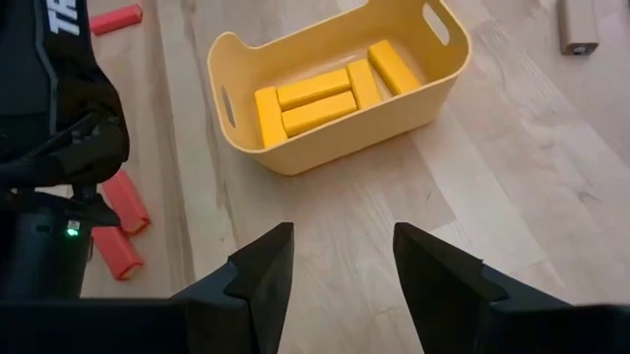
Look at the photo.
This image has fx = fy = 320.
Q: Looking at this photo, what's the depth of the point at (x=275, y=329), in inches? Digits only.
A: 3.0
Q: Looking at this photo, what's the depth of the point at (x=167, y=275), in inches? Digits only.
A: 11.6
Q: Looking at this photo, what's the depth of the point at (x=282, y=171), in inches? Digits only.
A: 11.2
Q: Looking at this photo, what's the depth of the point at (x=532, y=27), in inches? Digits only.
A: 12.6
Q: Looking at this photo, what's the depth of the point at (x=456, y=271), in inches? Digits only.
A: 2.7
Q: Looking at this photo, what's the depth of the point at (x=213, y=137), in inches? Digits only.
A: 13.7
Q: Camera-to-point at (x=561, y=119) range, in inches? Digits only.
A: 10.8
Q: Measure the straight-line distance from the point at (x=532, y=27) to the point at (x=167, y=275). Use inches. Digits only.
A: 17.1
